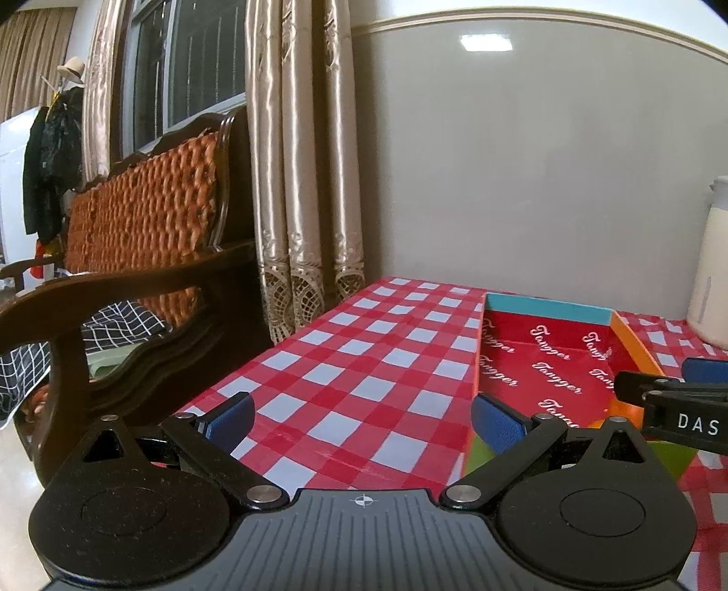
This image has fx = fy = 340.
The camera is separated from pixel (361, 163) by 656 millimetres.
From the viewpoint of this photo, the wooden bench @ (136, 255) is 830 millimetres away.
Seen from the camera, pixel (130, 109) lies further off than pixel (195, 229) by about 534 millimetres.
